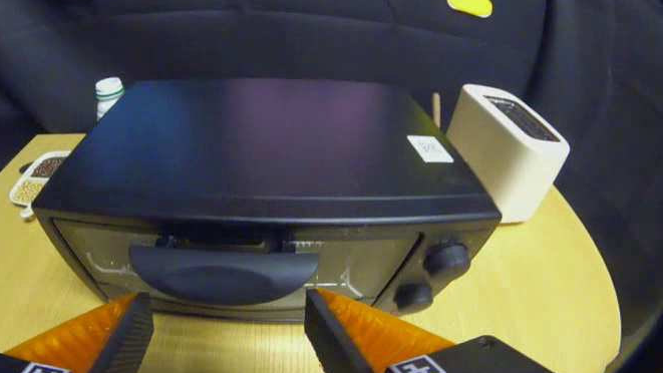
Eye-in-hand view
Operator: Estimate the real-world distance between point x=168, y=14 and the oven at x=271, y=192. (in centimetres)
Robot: 60.9 centimetres.
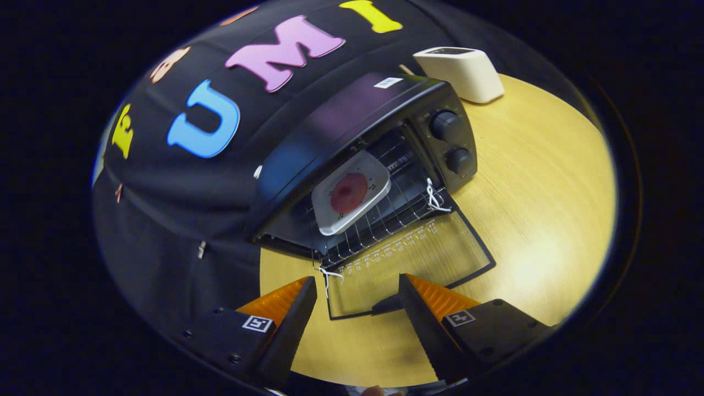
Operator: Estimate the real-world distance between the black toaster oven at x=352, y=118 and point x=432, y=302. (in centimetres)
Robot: 19.7 centimetres.
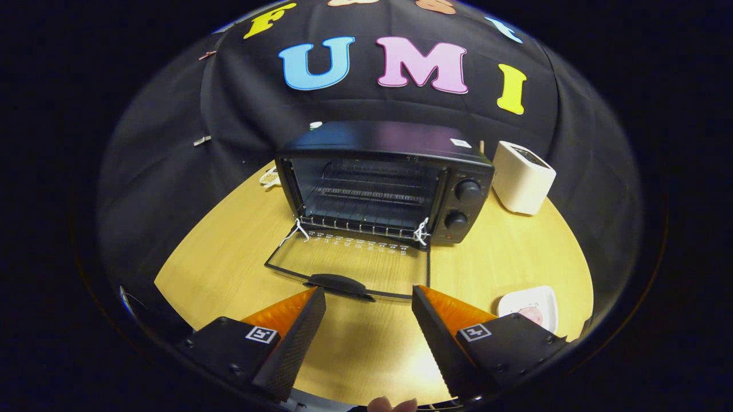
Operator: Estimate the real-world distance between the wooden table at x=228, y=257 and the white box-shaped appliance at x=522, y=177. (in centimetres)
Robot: 74.0 centimetres.
